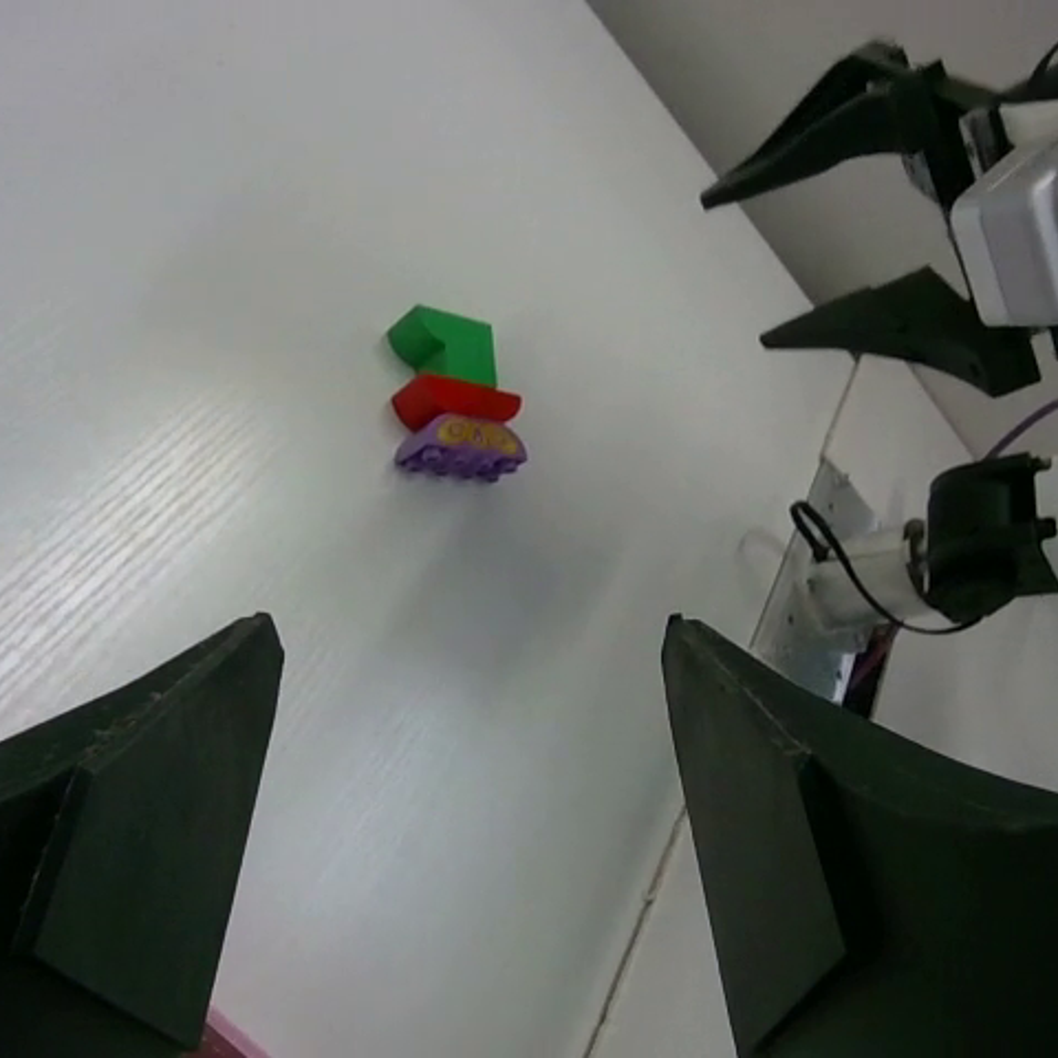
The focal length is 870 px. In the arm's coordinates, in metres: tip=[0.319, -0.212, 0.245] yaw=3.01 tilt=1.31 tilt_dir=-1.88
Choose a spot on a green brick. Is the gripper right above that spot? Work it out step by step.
Green brick: pixel (441, 342)
Spot straight below the gripper: (147, 771)
Error right in the image ≈ 0.107 m
Error up in the image ≈ 0.217 m
Image right, in the arm's axes = (cos(yaw), sin(yaw)) = (cos(3.01), sin(3.01)) = (-0.991, 0.131)
Image up, in the arm's axes = (-sin(yaw), cos(yaw)) = (-0.131, -0.991)
Move = error right × image right + error up × image up = 0.107 × (-0.991, 0.131) + 0.217 × (-0.131, -0.991) = (-0.134, -0.201) m
Target = tip + move = (0.319, -0.212) + (-0.134, -0.201) = (0.185, -0.413) m
Length of the move = √((-0.134)² + (-0.201)²) = 0.242 m
Lined up (within 0.02 m)? 0.242 ≥ 0.02, so no
